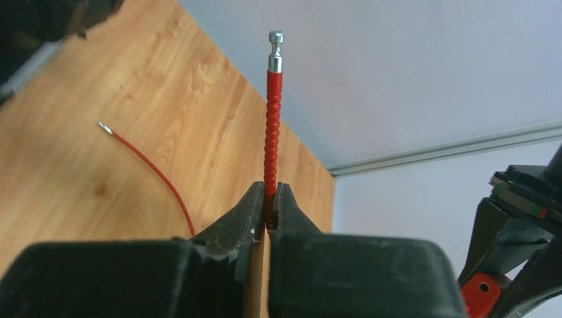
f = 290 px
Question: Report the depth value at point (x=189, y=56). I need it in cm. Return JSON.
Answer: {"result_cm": 48.6}

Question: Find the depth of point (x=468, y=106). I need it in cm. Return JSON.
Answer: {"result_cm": 64.1}

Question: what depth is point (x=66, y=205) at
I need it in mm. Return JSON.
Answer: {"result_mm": 296}

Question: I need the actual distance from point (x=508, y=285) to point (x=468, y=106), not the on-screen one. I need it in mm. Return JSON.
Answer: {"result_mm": 572}

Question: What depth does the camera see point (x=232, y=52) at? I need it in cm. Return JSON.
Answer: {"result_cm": 60.1}

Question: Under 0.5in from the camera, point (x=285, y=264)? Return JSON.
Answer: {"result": false}

